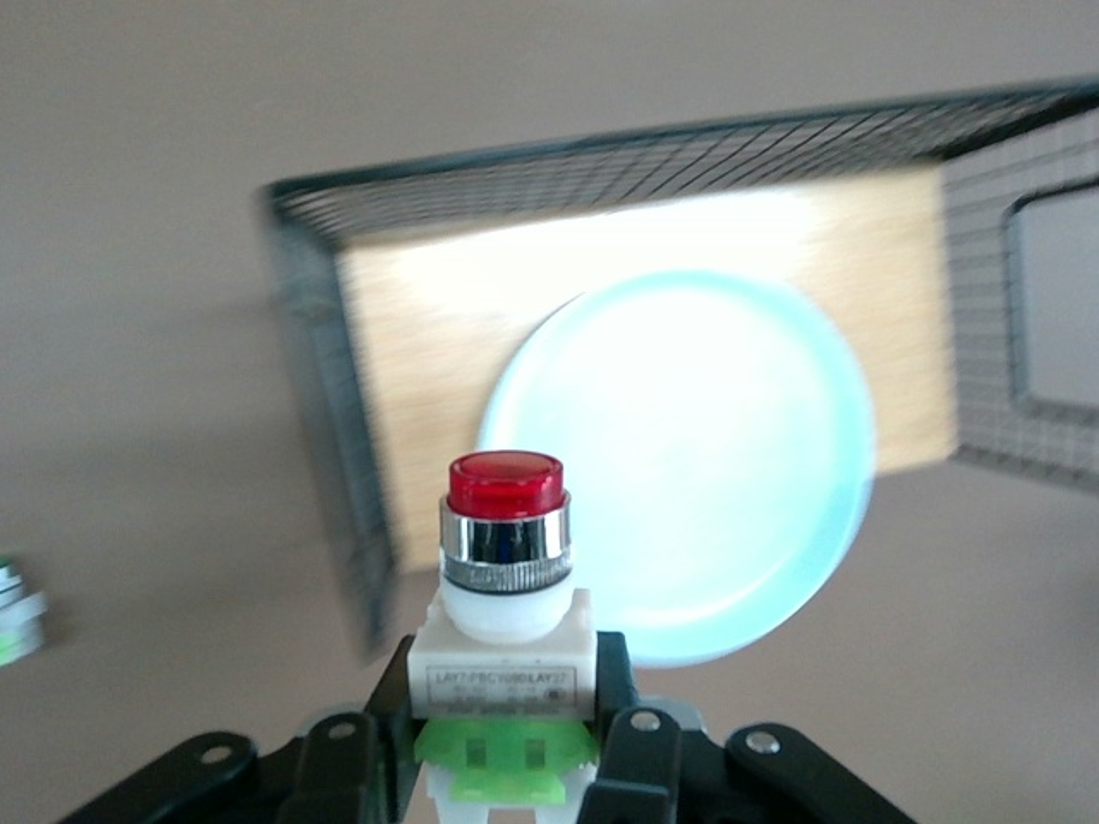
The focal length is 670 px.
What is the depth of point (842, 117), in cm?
22.6
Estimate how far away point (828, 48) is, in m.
0.472
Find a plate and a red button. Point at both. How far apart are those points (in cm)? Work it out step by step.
Plate: at (699, 399), depth ≈ 32.2 cm
Red button: at (493, 484), depth ≈ 13.2 cm
Difference in the image plane ≈ 8.5 cm
Depth difference = 32.2 - 13.2 = 19.0 cm
Straight-line distance = √(difference in the image plane² + depth difference²) = √(8.5² + 19.0²) = 20.8 cm
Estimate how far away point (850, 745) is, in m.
0.557
